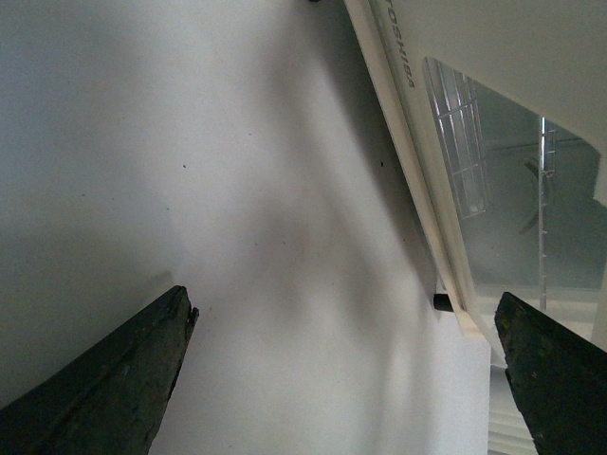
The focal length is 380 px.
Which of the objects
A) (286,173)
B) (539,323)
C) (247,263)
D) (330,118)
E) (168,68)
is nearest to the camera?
(539,323)

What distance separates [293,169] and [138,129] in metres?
0.078

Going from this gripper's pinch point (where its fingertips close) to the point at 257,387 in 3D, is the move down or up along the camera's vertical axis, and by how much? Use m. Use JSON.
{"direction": "down", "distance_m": 0.039}

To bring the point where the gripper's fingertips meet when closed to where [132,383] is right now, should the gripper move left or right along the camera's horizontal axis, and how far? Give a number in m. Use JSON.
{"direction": "left", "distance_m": 0.043}

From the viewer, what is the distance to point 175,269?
0.109 metres

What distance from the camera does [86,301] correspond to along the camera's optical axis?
3.48 inches

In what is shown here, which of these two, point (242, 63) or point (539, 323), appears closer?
point (539, 323)

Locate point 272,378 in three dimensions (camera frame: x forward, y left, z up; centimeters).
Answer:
(14.9, 1.2, -5.7)

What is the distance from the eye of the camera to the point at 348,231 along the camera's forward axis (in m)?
0.217

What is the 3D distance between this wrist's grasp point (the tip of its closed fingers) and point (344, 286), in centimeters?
10.7

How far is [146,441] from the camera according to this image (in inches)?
3.15

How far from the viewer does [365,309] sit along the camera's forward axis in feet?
0.764

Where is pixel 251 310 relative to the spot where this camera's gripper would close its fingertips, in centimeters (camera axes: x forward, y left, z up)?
(3.7, 2.9, -1.0)

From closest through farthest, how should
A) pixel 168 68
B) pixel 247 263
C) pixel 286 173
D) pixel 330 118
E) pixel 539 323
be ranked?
pixel 539 323 < pixel 168 68 < pixel 247 263 < pixel 286 173 < pixel 330 118

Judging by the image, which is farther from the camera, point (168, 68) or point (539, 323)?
point (168, 68)

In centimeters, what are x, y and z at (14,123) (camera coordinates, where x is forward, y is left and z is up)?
(7.8, 6.0, 2.3)

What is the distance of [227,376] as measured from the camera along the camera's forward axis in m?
0.126

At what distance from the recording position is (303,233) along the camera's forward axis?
0.172 meters

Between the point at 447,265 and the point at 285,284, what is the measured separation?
16.6 cm

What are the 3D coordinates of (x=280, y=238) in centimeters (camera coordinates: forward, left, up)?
(15.7, 0.9, -0.2)

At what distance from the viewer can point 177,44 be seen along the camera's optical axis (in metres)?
0.115

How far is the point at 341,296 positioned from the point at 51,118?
6.13 inches

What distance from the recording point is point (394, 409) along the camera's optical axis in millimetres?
267

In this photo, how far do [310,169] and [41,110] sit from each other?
0.117 metres

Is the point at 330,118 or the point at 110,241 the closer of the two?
the point at 110,241

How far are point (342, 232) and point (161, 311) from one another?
5.47 inches

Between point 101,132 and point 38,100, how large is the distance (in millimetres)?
15
